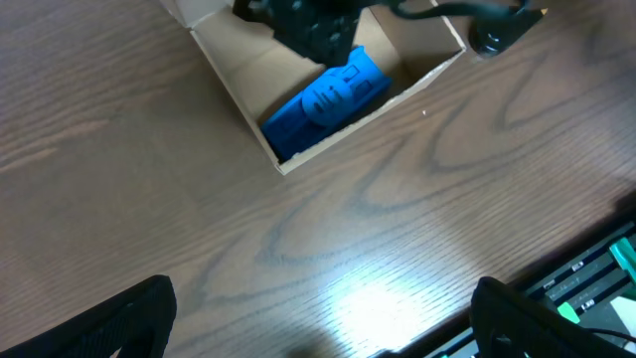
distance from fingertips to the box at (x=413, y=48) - 314 millimeters
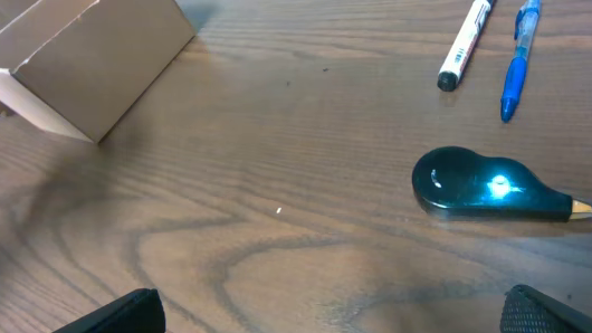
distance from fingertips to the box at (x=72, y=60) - 390 millimeters
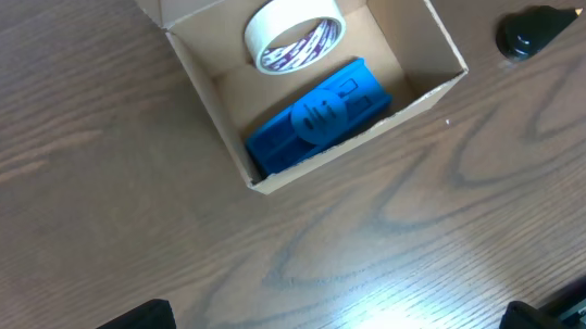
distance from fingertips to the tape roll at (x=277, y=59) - 294 millimeters
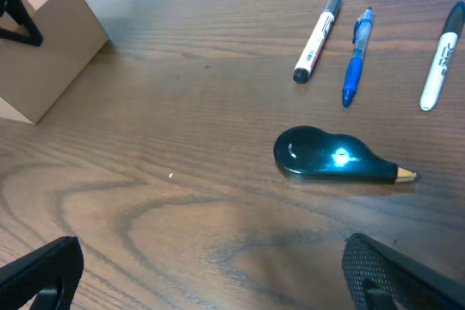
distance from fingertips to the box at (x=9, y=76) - 382 millimeters
